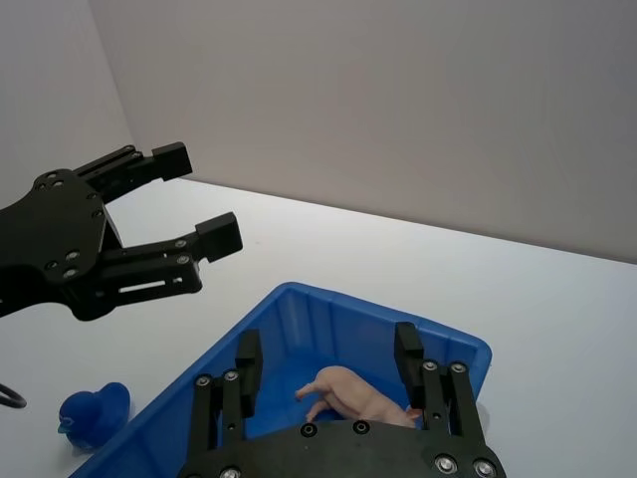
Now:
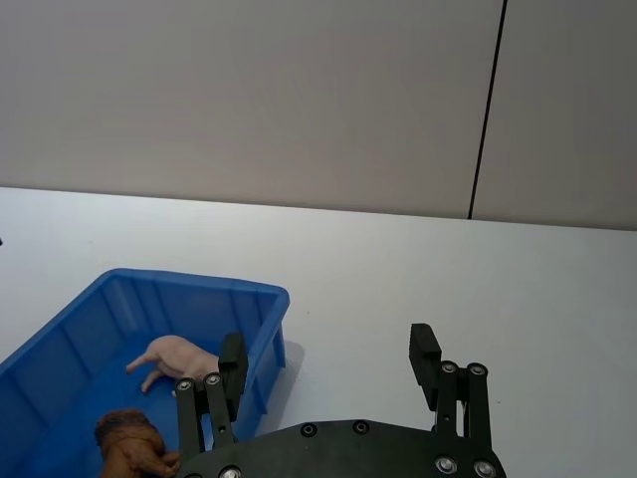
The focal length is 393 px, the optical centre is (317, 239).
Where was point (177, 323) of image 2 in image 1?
[345, 351]
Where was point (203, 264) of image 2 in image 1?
[366, 285]
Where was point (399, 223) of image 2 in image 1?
[606, 270]
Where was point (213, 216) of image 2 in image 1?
[375, 233]
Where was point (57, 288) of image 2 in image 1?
[225, 287]
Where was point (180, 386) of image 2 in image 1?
on the gripper
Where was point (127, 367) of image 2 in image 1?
[297, 393]
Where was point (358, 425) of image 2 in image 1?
on the gripper
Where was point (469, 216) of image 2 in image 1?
out of view
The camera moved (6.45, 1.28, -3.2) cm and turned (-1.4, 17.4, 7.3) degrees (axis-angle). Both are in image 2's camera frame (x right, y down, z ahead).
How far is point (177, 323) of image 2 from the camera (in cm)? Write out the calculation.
Match in image 1: (345, 351)
Lens distortion: small
With the camera's turn undone = (345, 351) rotated by (1.4, -17.4, -7.3) degrees = (238, 346)
Disparity in x = 238 - 177 = 61 px
Pixels from centre = 238 - 317 = -79 px
Depth = (focal length * move right - pixels from centre * move ahead) / disparity = (393 * 6.45 - (-79) * (-3.2)) / 61 = (2534.85 - 252.8) / 61 = 2282.05 / 61 = 37.4 cm
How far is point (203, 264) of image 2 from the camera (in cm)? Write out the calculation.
Match in image 1: (366, 285)
Lens distortion: small
With the camera's turn undone = (366, 285) rotated by (1.4, -17.4, -7.3) degrees = (251, 277)
Disparity in x = 251 - 203 = 48 px
Pixels from centre = 251 - 317 = -66 px
Depth = (focal length * move right - pixels from centre * move ahead) / disparity = (393 * 6.45 - (-66) * (-3.2)) / 48 = (2534.85 - 211.2) / 48 = 2323.65 / 48 = 48.4 cm
